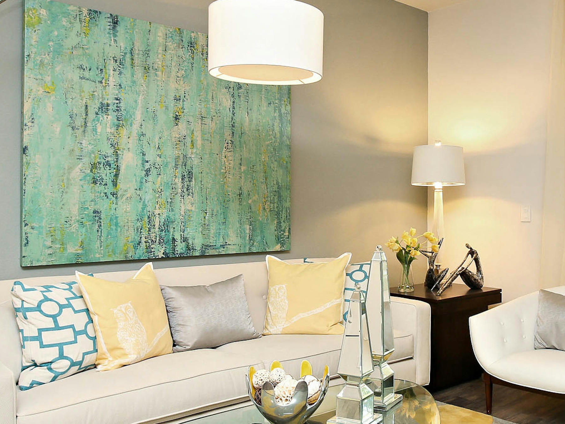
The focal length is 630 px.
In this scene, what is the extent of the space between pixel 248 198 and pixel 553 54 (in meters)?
2.04

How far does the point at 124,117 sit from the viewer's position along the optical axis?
3.21 meters

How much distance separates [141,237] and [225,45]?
1.43 metres

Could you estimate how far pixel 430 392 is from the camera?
3563mm

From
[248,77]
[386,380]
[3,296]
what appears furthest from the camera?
[3,296]

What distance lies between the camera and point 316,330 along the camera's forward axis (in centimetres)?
319

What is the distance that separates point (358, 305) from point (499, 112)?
2.68m

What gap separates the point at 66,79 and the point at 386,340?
1.94m

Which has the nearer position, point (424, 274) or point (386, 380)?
point (386, 380)

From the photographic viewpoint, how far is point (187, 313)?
9.51ft

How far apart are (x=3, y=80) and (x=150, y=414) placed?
1.56 m

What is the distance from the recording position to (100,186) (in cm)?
314

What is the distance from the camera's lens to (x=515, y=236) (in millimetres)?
4006

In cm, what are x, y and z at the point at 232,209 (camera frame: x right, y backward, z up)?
(-26, -356, 1)

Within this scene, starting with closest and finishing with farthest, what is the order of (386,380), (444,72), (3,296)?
(386,380), (3,296), (444,72)

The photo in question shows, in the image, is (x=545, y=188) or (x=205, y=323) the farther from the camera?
(x=545, y=188)

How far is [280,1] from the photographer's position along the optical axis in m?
2.08

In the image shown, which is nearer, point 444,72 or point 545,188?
point 545,188

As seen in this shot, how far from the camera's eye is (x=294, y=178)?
12.8ft

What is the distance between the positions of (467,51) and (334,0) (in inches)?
40.8

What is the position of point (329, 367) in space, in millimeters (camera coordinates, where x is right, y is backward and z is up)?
(212, -2824, -692)

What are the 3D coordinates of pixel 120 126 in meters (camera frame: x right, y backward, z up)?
(-0.74, -3.20, 0.41)

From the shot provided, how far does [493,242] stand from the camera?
4157 millimetres
